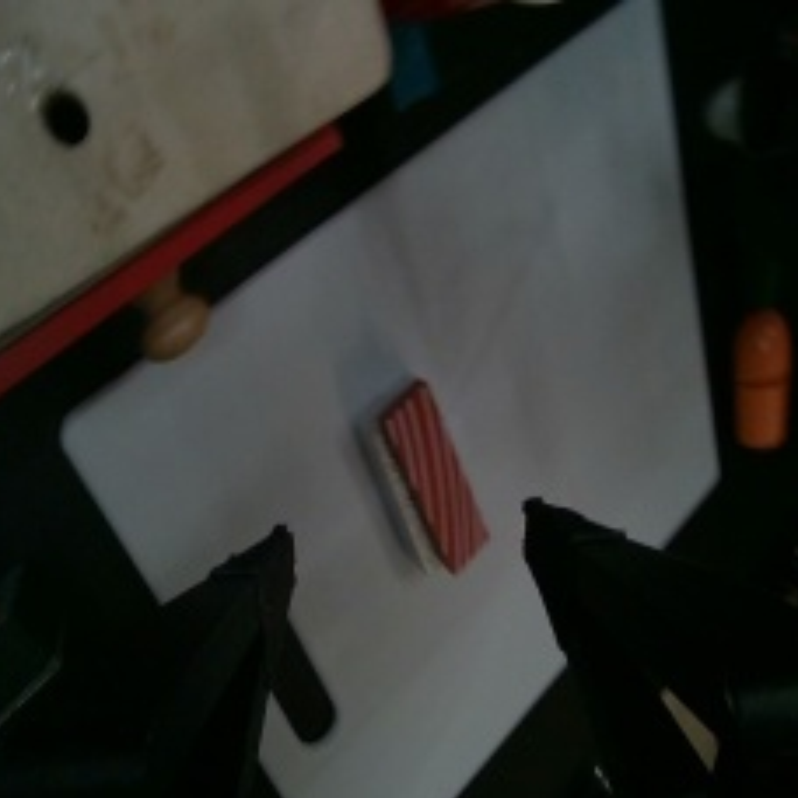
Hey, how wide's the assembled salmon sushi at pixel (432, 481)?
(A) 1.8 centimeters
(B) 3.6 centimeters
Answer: (B) 3.6 centimeters
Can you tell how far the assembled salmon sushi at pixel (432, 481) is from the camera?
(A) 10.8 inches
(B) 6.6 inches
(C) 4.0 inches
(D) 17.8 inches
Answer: (A) 10.8 inches
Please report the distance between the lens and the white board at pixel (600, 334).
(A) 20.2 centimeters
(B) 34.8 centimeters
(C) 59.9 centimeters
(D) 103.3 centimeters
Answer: (B) 34.8 centimeters
